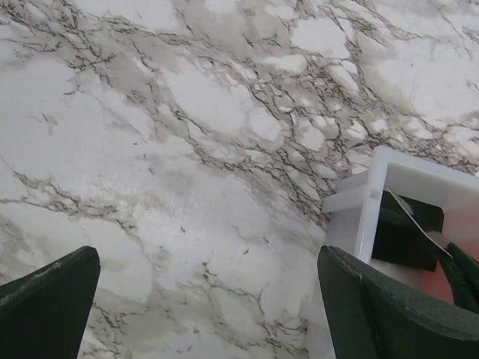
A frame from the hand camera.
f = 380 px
In which lateral direction, left or right, does the white bin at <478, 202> sit relative to the gripper? Tell me briefly.
My answer: right.
How far forward of the tool tip is the white bin, along the tool axis, in m? No need to be exact. Tell me briefly.
0.11 metres from the fingertips.
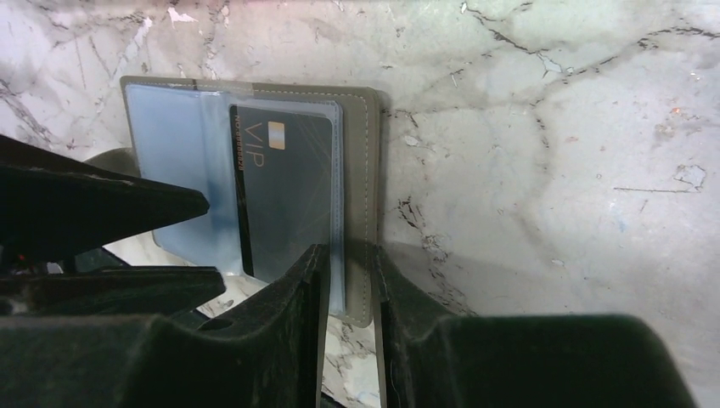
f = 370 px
In which lateral direction, left or right, does the black VIP card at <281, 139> sit relative to the gripper? Tell me briefly.
My answer: left.
How far forward of the tool tip is the dark grey bifold card holder at <358, 102>, along the tool axis, in m? No need to be exact. Tell me briefly.
0.03 metres from the fingertips.
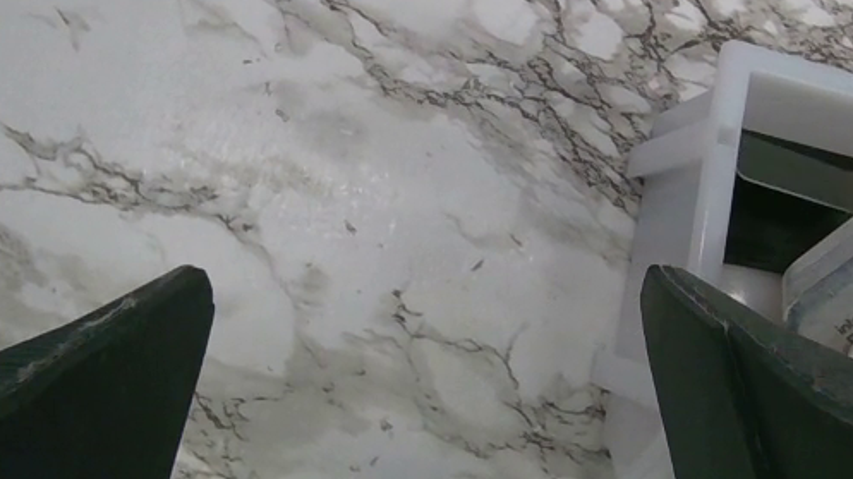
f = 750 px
In which lateral direction, left or right, does the white bin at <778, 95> sit relative to the gripper? Tell me briefly.
My answer: right.
How far forward of the tool tip is the white bin, along the tool axis, in m? No need to be exact. Tell me briefly.
0.12 metres from the fingertips.
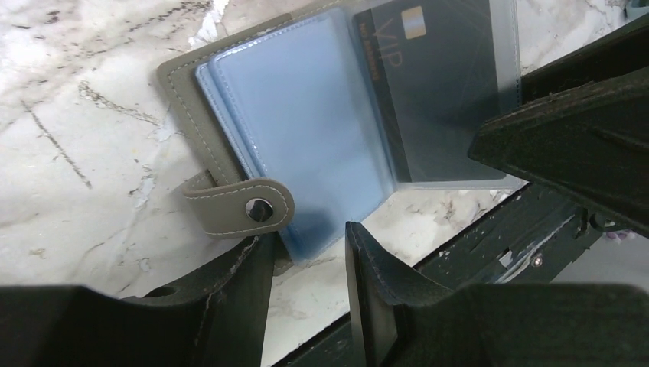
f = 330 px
In which lateral direction, left or right, does the black card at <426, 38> sit relative to the gripper? Tell me briefly.
My answer: right.
How far forward of the tool tip is the black card, along the tool axis, in m? No need to be exact. Tell me briefly.
0.05 metres from the fingertips.
